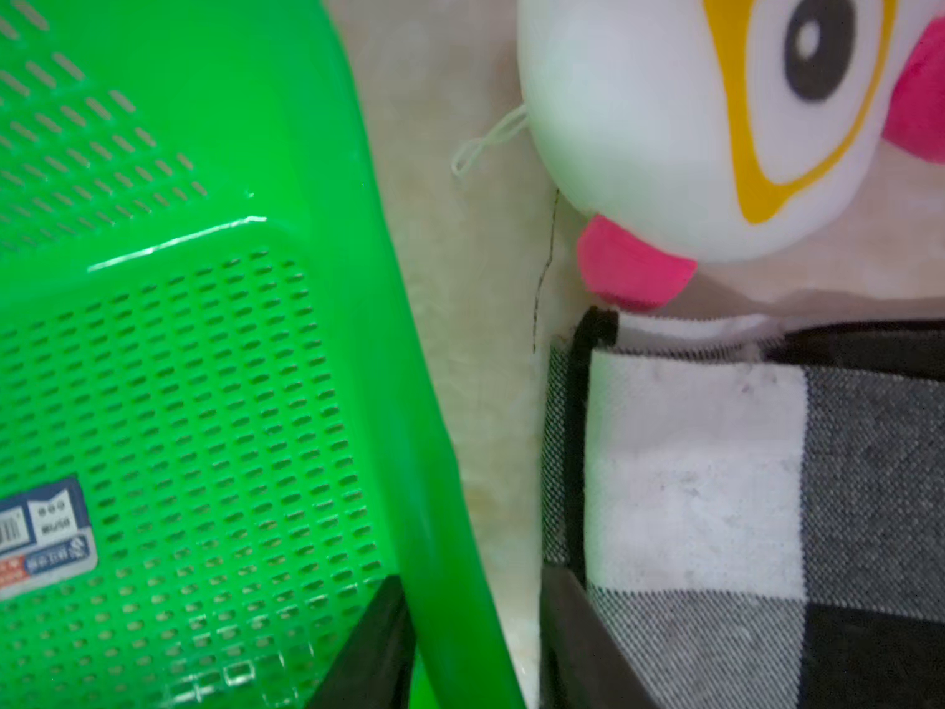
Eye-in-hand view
Prompt: What planar nudge makes the fingers point straight at the basket at (161, 356)?
A: right 5.0 in and up 0.6 in
B: left 5.0 in and up 0.6 in
Response: B

Prompt: How far do I need to slide sideways to line up with the grey checked scarf at (841, 484)?
A: right 5.2 in
B: left 5.2 in
Response: A

Prompt: how far ahead along the gripper direction is the grey checked scarf at (841, 484)
A: 2.2 in
B: 0.2 in
C: 0.5 in
D: 1.0 in
Response: A

Prompt: 2 in forward along the gripper axis — would that still leave it short of the basket at (161, 356)?
A: No
B: Yes
Response: B

